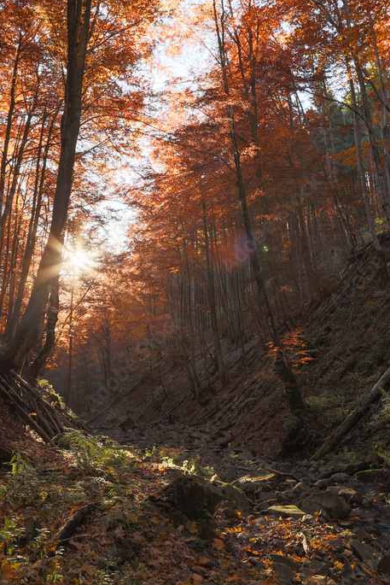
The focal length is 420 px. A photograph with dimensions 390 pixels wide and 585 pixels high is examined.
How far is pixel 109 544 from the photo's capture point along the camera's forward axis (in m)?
4.55

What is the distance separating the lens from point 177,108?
11.8 meters

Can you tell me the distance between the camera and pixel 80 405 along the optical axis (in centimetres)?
3730

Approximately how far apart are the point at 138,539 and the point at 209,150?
34.7ft

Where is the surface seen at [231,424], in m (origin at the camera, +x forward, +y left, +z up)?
(15.24, -1.25, -4.54)

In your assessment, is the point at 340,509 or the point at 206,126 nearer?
the point at 340,509

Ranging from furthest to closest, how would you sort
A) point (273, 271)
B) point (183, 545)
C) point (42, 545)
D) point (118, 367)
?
1. point (118, 367)
2. point (273, 271)
3. point (183, 545)
4. point (42, 545)

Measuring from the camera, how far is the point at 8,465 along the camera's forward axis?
19.9 ft

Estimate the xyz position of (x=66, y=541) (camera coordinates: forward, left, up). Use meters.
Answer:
(4.46, 1.33, -2.52)

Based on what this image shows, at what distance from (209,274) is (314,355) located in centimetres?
573

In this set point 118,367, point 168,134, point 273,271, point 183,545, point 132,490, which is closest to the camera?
point 183,545

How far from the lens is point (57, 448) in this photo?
27.4 feet

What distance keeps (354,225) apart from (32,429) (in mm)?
20333

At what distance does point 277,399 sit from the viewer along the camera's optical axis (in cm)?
1390

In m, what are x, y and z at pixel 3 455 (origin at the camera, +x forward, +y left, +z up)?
(6.08, 2.75, -2.31)

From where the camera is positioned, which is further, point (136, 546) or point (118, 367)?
point (118, 367)

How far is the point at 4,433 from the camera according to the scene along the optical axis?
7.18 meters

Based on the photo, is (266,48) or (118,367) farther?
(118,367)

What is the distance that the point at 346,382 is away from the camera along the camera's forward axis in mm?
11778

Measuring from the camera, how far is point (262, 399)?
1495 cm

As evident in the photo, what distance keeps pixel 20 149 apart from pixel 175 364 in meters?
17.4

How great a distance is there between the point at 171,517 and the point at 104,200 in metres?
12.0

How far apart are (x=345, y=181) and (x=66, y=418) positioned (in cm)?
1555
